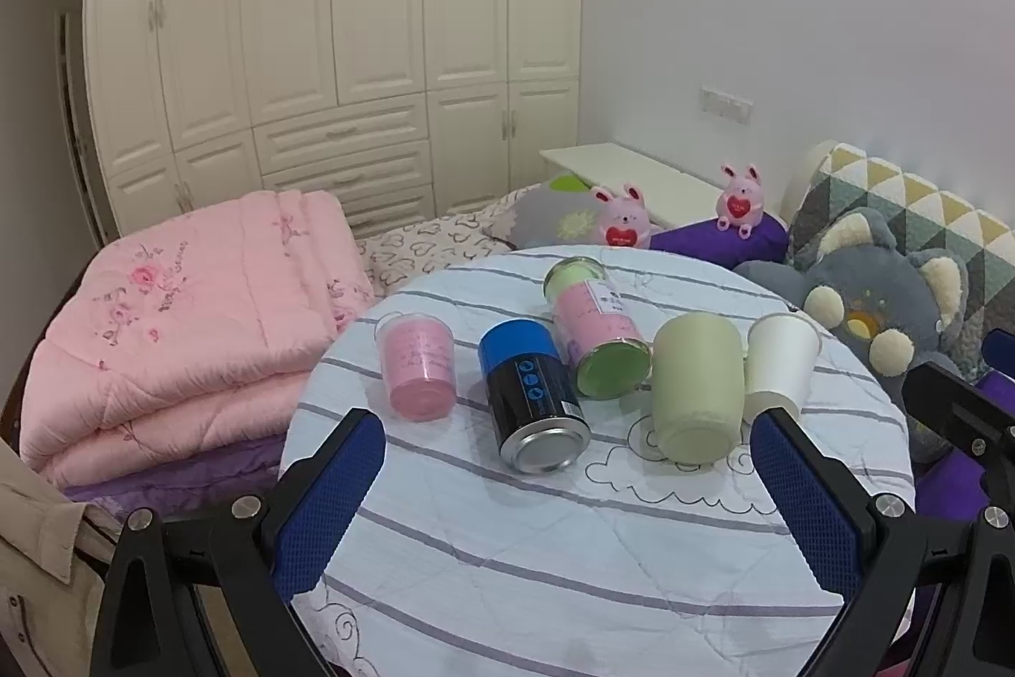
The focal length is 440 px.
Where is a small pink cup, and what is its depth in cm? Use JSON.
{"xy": [416, 344], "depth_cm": 33.3}
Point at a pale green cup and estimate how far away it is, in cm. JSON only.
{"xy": [700, 380], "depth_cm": 30.2}
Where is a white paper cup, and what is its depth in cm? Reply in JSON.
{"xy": [783, 351], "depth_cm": 33.4}
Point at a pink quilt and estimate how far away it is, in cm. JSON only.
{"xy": [189, 338], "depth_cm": 59.7}
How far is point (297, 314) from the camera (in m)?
0.748
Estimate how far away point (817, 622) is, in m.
0.183
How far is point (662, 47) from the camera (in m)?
1.545
